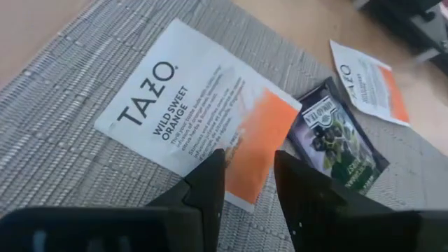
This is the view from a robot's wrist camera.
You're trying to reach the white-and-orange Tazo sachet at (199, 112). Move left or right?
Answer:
Left.
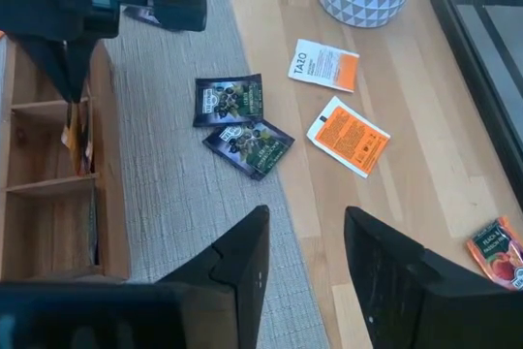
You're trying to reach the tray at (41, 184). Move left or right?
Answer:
Left.
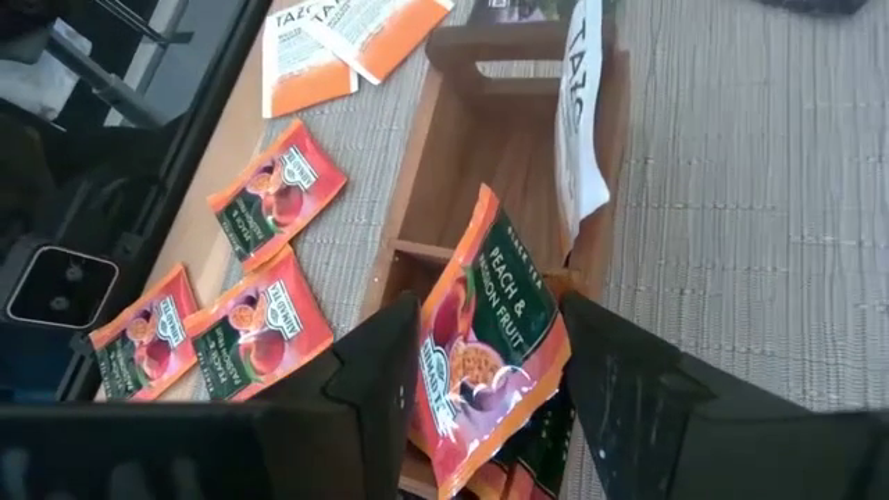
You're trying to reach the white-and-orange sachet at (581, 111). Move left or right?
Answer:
Right.
